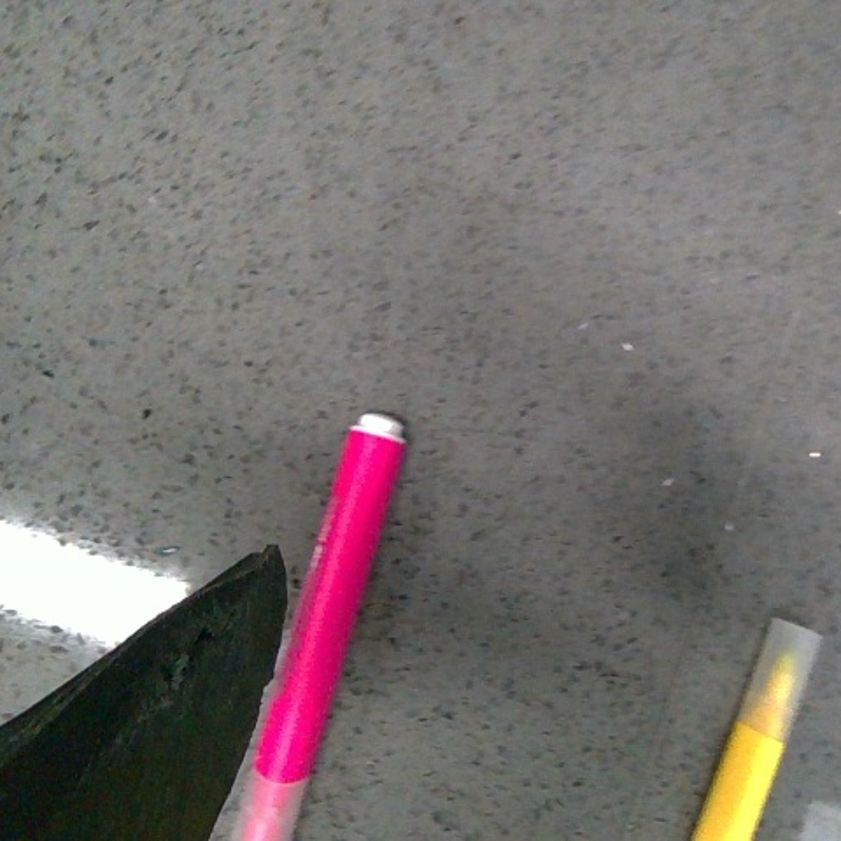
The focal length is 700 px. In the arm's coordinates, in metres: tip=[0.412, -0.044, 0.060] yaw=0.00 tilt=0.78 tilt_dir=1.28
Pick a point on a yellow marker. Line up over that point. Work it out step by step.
Yellow marker: pixel (756, 756)
Going straight down, the gripper lands at: (436, 581)
Gap right in the picture ≈ 0.098 m
Gap up in the picture ≈ -0.050 m
Picture right, in the arm's axes = (cos(yaw), sin(yaw)) = (cos(0.00), sin(0.00)) = (1.000, 0.000)
Picture up, in the arm's axes = (-sin(yaw), cos(yaw)) = (0.000, 1.000)
Move = gap right · picture right + gap up · picture up = 0.098 · (1.000, 0.000) + (-0.050) · (0.000, 1.000) = (0.098, -0.050) m
Target = tip + move = (0.412, -0.044) + (0.098, -0.050) = (0.510, -0.094) m
Length of the move = √(0.098² + (-0.050)²) = 0.110 m
Lined up already (within 0.02 m)? 0.110 ≥ 0.02, so no
